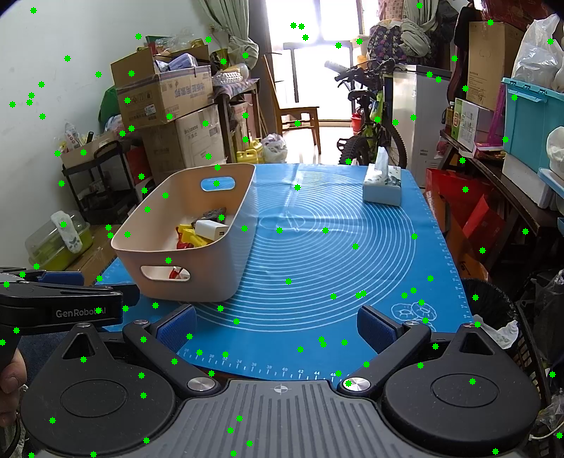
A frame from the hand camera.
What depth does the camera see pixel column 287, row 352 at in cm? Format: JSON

{"estimate_cm": 31.7}

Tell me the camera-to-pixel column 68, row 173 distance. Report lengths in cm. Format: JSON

{"estimate_cm": 95.9}

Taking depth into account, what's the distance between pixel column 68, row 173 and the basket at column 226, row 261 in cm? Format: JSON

{"estimate_cm": 122.7}

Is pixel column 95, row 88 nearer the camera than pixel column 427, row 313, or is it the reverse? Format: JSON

{"estimate": "pixel column 427, row 313"}

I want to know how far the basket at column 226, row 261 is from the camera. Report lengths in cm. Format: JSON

{"estimate_cm": 34.6}

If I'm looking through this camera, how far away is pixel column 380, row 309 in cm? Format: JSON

{"estimate_cm": 35.3}

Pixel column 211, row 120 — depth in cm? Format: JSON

{"estimate_cm": 128.6}

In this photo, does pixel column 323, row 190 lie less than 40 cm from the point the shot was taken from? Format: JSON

{"estimate": false}

